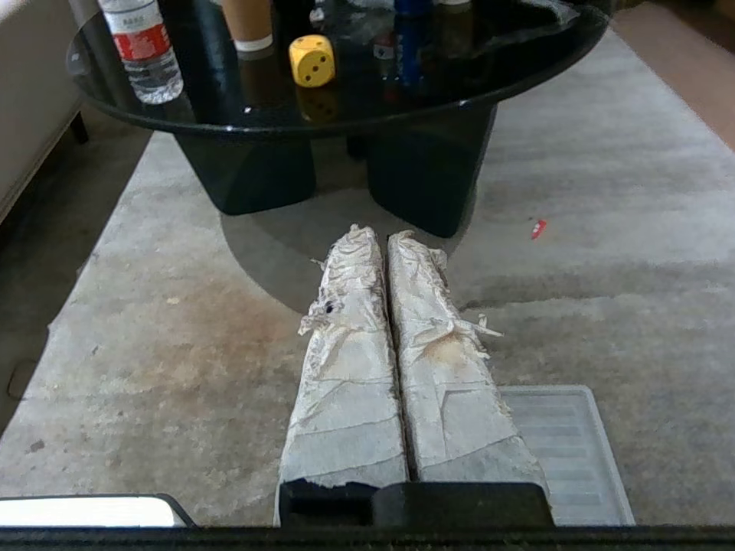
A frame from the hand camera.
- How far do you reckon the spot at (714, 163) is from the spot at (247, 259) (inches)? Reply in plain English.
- They're about 43.3 in apart.
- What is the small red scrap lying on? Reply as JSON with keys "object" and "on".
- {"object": "small red scrap", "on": "grey rug"}
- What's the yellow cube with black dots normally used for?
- It's a die, rolled to get a random number in games.
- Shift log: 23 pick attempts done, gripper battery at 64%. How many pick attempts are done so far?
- 23 pick attempts
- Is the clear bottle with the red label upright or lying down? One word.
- upright
